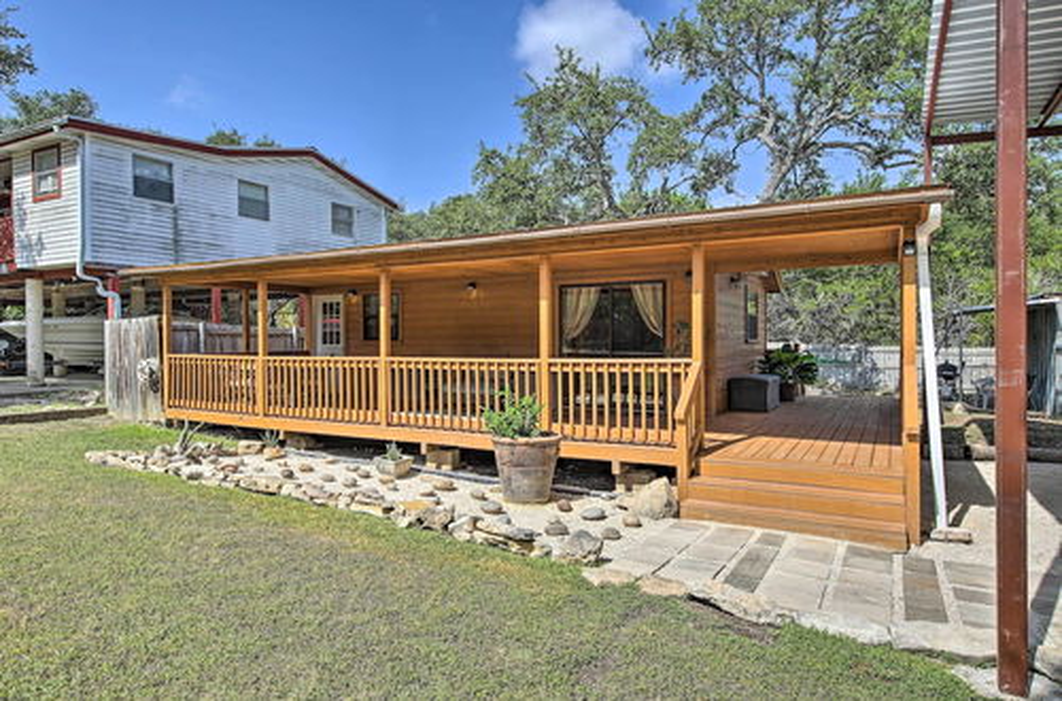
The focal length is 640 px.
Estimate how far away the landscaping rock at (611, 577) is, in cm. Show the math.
Endpoints: (583, 578), (635, 576)
Real span: about 32.6 cm
Span in pixels = sqrt((635 - 583)^2 + (578 - 576)^2) = 52 px
Depth = focal length * real span / span in pixels = 640 * 32.6 / 52 = 401.2 cm
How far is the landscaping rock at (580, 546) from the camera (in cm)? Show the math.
Endpoints: (552, 549), (603, 549)
Real span: about 35.1 cm
Span in pixels = 603 - 552 = 51 px
Depth = focal length * real span / span in pixels = 640 * 35.1 / 51 = 440.5 cm
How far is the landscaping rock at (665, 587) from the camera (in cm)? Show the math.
Endpoints: (635, 583), (689, 590)
Real span: about 32.2 cm
Span in pixels = sqrt((689 - 635)^2 + (590 - 583)^2) = 54 px
Depth = focal length * real span / span in pixels = 640 * 32.2 / 54 = 381.6 cm
